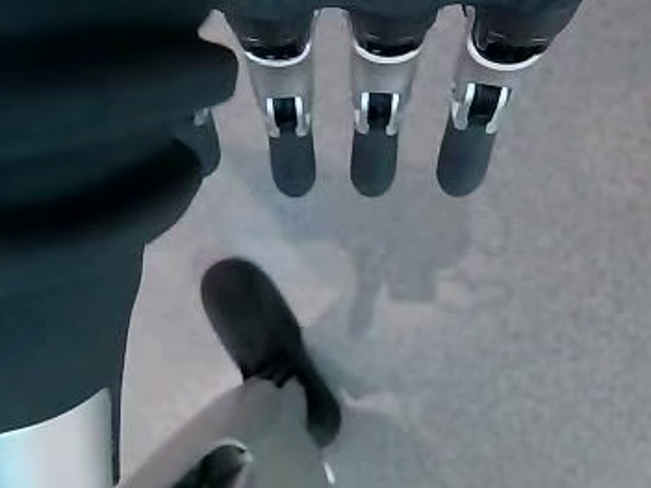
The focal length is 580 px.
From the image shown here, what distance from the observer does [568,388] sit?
51.3 cm

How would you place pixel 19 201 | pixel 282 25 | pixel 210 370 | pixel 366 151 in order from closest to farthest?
pixel 19 201
pixel 282 25
pixel 366 151
pixel 210 370

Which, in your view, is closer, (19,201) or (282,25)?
(19,201)

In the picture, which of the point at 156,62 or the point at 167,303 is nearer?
the point at 156,62

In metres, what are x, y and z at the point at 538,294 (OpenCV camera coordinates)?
(0.188, 0.045, 0.522)

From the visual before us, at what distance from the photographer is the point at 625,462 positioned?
19.83 inches

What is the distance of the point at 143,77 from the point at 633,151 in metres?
0.54

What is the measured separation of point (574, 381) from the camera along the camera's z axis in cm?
51.3

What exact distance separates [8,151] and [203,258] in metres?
0.52

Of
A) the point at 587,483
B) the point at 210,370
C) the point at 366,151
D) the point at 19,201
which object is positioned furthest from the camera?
the point at 210,370

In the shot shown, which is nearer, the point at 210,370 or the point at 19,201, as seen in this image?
the point at 19,201

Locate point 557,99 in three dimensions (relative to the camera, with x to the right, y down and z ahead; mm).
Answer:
(199, -122, 530)

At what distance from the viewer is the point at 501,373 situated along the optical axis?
1.711 feet

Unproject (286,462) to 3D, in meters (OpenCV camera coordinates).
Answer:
(-0.019, 0.108, 0.279)

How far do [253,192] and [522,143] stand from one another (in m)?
0.25

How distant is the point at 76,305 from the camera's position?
79mm

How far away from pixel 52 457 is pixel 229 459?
0.554ft

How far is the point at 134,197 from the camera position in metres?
0.07

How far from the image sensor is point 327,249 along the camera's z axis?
55.2 centimetres

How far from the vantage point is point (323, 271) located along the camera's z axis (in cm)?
55.2

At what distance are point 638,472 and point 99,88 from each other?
1.879 ft

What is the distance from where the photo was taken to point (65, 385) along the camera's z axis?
3.35 inches
